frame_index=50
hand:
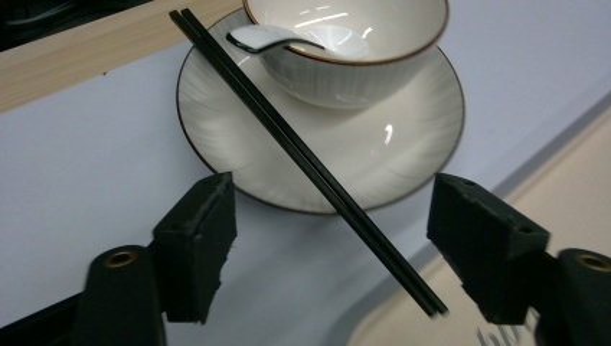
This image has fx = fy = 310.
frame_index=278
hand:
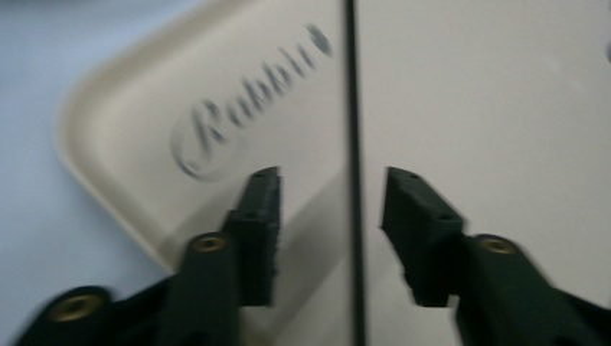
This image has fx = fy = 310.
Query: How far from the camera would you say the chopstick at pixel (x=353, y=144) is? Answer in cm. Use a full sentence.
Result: The camera's distance to the chopstick at pixel (x=353, y=144) comes out to 14.5 cm.
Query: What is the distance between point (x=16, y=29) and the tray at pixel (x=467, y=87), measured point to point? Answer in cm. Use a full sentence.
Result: Measured in 3D, the distance from point (x=16, y=29) to the tray at pixel (x=467, y=87) is 22.6 cm.
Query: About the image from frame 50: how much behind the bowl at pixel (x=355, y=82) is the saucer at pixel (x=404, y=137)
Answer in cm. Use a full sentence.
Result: The saucer at pixel (x=404, y=137) is farther from the camera than the bowl at pixel (x=355, y=82) by 5.0 cm.
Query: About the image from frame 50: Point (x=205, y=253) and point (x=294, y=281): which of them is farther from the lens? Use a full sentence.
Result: Between point (x=205, y=253) and point (x=294, y=281), the more distant from the lens is point (x=294, y=281).
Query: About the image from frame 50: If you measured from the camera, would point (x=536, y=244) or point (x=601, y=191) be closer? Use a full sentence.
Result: Out of point (x=536, y=244) and point (x=601, y=191), closest to the camera is point (x=536, y=244).
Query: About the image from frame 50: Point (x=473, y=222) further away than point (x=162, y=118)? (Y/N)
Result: N.
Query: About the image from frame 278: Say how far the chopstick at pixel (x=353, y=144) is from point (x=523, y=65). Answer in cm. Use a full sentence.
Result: The estimated distance from point (x=523, y=65) to the chopstick at pixel (x=353, y=144) is 11.9 cm.
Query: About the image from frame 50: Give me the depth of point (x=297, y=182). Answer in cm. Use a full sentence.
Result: Point (x=297, y=182) sits 19.0 cm from the camera.
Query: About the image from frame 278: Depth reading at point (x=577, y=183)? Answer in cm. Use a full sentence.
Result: Point (x=577, y=183) has a depth from the camera of 15.3 cm.
